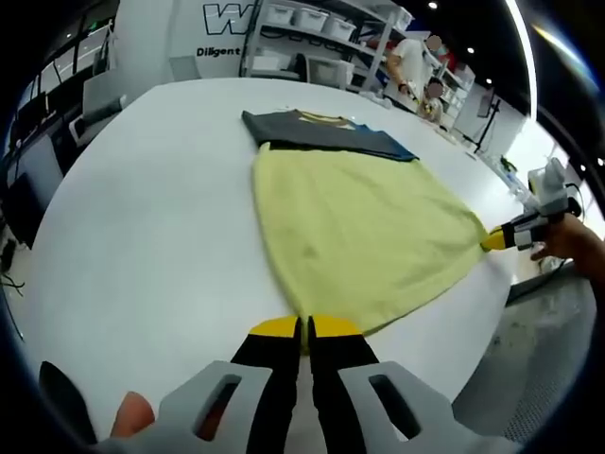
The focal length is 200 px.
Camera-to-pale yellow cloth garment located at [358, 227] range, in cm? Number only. 18.9
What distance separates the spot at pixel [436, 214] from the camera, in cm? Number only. 24.3
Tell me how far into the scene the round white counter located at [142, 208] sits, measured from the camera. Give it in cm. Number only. 14.4
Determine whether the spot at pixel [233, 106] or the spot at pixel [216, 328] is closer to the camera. spot at pixel [216, 328]
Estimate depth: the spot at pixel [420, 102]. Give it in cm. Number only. 119.1
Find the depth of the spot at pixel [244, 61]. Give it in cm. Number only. 170.3
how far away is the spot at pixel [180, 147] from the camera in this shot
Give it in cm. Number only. 22.4
